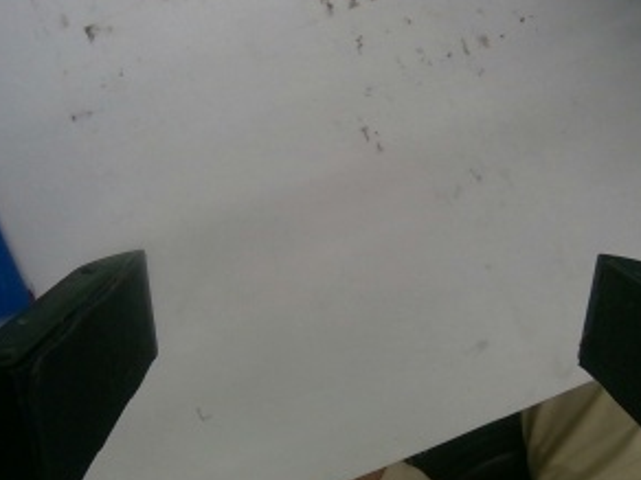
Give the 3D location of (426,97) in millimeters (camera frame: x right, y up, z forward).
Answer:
(54, 72, 240)

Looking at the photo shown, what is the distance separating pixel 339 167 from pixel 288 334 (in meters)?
0.088

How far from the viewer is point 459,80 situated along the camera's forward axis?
0.790ft

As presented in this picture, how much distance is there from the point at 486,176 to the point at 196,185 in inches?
5.76

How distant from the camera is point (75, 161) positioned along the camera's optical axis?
0.234m

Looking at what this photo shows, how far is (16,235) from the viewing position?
0.766ft

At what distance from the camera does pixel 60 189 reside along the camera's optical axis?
234mm

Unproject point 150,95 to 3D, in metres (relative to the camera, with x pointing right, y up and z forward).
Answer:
(-0.084, 0.072, 0.234)

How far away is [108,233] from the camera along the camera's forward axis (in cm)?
23.5

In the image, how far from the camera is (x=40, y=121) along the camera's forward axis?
23.2cm

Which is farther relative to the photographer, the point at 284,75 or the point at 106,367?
the point at 284,75

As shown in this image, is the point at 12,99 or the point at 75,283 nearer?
the point at 75,283

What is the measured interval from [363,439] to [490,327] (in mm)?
87

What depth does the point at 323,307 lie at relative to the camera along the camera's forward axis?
0.241 m

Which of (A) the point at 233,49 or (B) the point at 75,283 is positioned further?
(A) the point at 233,49

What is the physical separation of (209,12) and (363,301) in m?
0.163

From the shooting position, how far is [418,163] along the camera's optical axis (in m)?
0.241

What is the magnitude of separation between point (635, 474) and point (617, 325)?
0.398 metres

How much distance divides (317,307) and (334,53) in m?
0.128

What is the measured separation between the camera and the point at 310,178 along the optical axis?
23.9cm

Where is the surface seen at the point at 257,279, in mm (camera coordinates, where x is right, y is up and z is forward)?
(-31, -20, 239)
